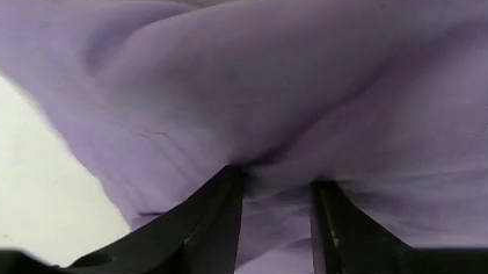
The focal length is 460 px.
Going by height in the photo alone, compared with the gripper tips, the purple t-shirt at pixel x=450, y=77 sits higher.
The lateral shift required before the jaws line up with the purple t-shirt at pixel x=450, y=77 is 0.040 meters right.
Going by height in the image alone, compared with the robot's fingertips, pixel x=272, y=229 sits lower.
